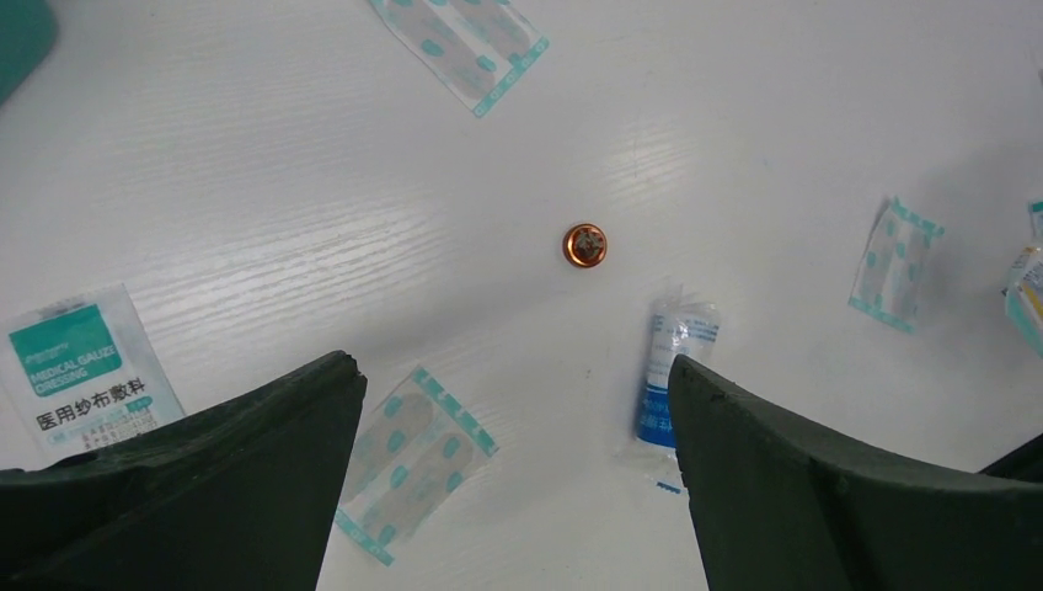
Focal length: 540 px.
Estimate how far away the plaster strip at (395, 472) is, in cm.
27.8
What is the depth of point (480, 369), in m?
0.301
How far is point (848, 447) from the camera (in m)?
0.082
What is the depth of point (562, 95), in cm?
31.6
